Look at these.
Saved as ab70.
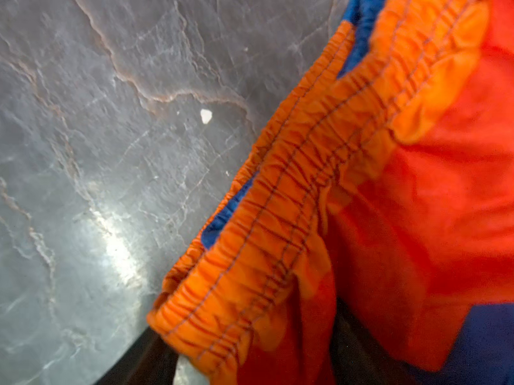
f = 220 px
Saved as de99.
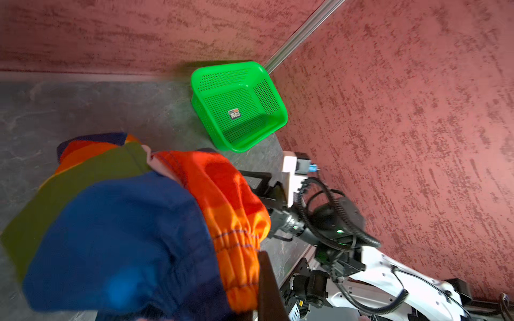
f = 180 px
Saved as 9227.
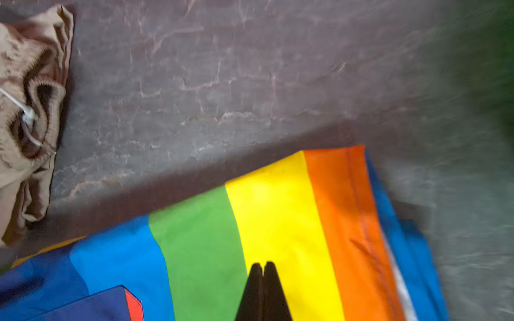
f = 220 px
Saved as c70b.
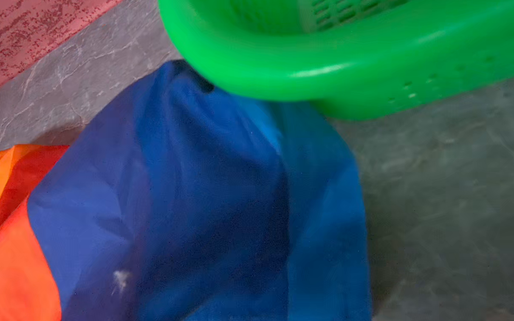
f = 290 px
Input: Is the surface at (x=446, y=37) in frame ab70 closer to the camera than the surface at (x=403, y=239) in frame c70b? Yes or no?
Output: Yes
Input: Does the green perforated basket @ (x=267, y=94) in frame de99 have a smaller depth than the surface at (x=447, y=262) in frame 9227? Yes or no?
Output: No
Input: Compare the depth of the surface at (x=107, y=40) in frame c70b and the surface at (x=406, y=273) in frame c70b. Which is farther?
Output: The surface at (x=107, y=40) in frame c70b
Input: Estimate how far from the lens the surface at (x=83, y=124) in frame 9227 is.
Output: About 30.1 cm
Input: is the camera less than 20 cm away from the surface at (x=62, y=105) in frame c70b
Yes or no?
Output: No
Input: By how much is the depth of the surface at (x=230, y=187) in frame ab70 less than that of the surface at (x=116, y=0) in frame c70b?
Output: 19.5 cm
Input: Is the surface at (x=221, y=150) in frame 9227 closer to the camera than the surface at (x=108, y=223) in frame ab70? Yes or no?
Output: No
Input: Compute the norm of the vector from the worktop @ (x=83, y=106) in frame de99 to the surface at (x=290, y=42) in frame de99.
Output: About 69.3 cm
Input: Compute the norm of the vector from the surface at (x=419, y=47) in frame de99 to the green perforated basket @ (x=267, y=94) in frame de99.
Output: About 48.8 cm
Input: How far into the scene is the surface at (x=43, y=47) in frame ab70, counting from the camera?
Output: About 8.8 cm
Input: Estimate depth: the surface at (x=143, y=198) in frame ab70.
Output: About 9.6 cm
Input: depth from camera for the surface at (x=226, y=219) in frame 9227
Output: About 18.0 cm
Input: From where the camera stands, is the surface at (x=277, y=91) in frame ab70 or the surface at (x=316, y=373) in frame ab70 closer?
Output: The surface at (x=316, y=373) in frame ab70
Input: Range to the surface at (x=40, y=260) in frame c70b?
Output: About 13.0 cm
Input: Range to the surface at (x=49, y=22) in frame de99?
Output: About 31.7 cm
